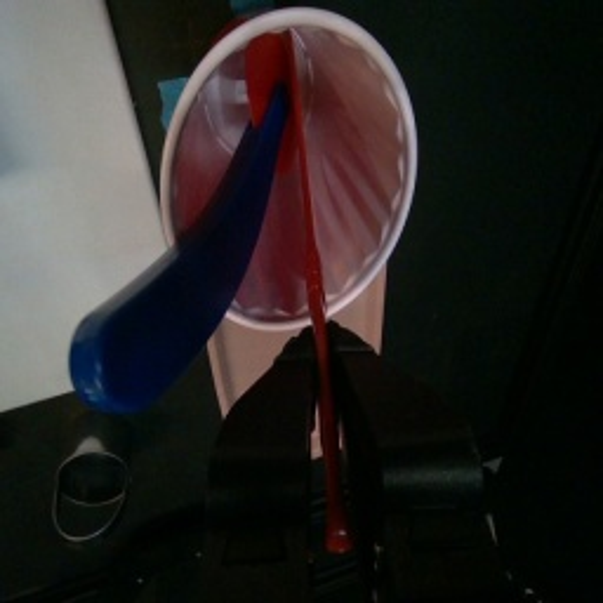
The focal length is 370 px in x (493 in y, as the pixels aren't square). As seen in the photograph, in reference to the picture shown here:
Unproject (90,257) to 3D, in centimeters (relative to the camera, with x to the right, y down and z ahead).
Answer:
(-15.0, -2.3, 25.7)

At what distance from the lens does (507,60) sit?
0.26 m

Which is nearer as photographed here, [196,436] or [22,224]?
[22,224]

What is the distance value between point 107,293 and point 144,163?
0.280ft

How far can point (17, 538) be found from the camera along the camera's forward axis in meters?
0.39

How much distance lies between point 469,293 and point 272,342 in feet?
0.66

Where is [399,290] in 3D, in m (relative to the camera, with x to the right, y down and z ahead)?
(0.089, -0.008, 0.345)

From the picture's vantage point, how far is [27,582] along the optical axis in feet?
1.44

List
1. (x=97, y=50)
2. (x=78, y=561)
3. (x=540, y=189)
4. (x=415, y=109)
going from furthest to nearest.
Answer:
(x=78, y=561), (x=540, y=189), (x=415, y=109), (x=97, y=50)

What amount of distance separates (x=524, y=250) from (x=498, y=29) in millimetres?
173

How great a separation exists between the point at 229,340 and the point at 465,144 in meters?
0.23

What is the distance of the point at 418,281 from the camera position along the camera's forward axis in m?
0.34

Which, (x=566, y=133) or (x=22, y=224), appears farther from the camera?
(x=566, y=133)

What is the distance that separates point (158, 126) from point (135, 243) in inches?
2.65

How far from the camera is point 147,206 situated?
251mm

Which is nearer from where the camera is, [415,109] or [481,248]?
[415,109]

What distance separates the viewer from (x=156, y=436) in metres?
0.37

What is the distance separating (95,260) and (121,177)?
53 mm

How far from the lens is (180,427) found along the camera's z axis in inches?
14.50

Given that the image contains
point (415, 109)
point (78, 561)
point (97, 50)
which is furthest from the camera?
point (78, 561)

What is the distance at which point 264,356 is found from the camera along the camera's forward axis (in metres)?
0.34

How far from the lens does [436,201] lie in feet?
1.00

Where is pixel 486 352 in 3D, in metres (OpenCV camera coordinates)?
(0.212, 0.043, 0.426)
